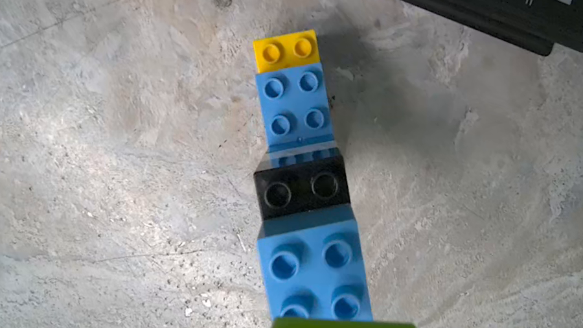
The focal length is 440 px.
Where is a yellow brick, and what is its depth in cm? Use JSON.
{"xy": [287, 50], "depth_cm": 21.9}
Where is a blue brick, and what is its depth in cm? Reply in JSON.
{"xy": [308, 245], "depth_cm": 14.5}
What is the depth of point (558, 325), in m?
0.307
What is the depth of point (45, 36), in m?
0.246
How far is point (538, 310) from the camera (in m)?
0.303
